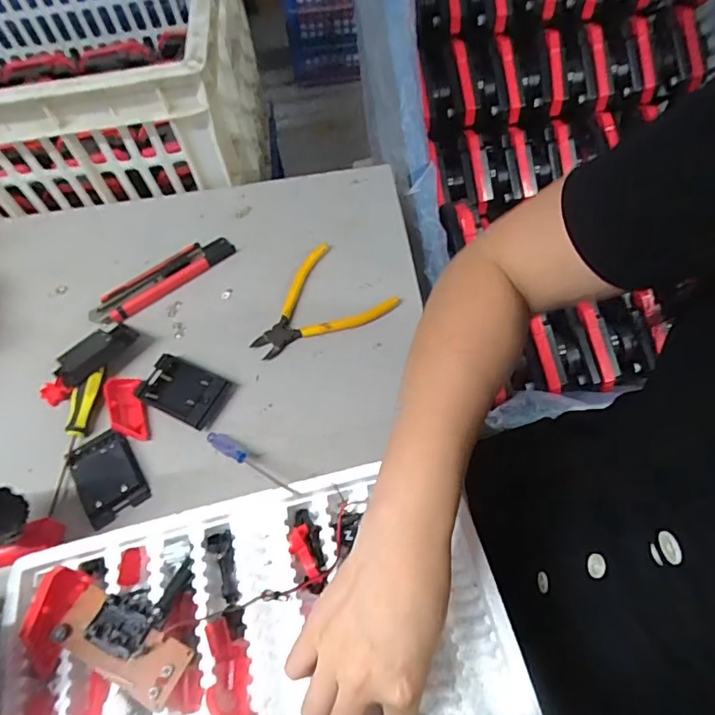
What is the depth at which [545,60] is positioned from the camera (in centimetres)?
84.9

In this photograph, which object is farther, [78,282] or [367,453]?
[78,282]

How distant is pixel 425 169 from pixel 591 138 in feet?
1.496

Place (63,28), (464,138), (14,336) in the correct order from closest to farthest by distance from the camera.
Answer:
(14,336) < (464,138) < (63,28)

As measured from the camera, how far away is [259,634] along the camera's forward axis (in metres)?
0.362

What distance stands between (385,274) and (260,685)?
389 millimetres

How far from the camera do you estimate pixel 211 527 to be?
0.398 meters

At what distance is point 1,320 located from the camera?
57.0 centimetres

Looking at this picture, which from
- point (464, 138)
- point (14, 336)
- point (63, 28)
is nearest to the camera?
point (14, 336)

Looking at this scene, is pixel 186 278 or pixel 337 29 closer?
pixel 186 278

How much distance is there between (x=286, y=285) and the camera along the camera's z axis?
1.859 ft

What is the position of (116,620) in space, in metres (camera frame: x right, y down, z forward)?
(-0.171, 0.186, 0.360)

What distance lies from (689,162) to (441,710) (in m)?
0.373

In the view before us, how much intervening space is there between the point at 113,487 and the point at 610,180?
439 millimetres

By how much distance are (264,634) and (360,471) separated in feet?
0.438

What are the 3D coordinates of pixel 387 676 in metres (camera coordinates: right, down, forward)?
(0.016, 0.173, 0.276)

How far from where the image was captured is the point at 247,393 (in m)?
0.493

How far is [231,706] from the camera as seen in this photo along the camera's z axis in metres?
0.346

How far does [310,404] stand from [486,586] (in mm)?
219

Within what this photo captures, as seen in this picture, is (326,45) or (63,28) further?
(326,45)

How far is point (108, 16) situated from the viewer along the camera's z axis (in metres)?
1.010

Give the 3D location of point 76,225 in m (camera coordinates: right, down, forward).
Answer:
(-0.356, -0.168, 0.645)

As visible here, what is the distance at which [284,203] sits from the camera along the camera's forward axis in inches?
24.42
